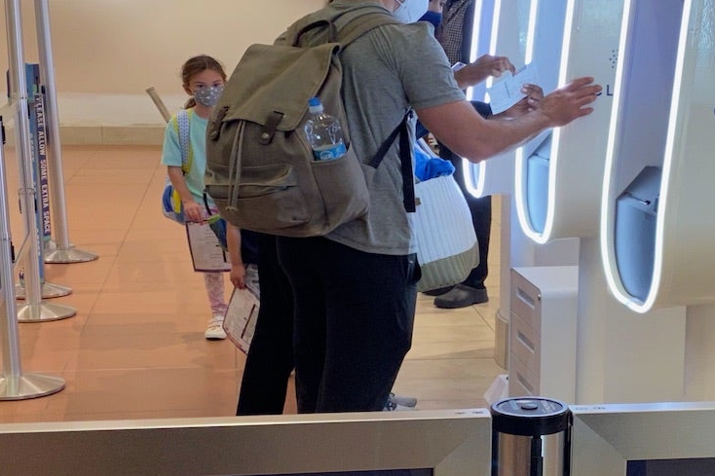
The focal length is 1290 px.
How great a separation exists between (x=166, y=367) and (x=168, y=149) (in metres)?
0.91

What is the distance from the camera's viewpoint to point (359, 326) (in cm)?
289

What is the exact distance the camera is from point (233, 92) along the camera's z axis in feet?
9.36

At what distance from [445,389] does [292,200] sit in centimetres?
243

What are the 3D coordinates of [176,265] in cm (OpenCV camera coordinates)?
(-105, 17, 775)

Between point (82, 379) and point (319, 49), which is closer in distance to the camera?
point (319, 49)

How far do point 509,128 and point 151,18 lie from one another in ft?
40.9

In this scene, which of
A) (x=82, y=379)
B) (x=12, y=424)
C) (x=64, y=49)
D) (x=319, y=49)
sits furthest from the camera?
(x=64, y=49)

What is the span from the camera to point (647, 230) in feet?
10.0

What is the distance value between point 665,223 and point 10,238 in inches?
129

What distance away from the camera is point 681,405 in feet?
3.67

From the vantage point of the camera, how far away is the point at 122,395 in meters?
5.04

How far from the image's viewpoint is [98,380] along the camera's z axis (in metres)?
5.29

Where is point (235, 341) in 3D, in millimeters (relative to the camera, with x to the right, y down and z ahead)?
(-366, 314, 3941)

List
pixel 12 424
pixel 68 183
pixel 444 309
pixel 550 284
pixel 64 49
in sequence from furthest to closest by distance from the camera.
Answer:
pixel 64 49 > pixel 68 183 > pixel 444 309 > pixel 550 284 > pixel 12 424

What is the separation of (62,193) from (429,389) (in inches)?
135

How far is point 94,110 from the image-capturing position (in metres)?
15.0

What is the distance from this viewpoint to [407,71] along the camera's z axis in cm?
276

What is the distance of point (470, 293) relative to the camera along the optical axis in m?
6.72

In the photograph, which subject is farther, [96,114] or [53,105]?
[96,114]

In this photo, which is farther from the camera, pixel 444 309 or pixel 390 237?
pixel 444 309

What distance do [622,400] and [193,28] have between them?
37.6 feet

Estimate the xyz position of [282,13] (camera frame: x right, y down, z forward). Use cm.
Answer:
(-82, -250, 1484)
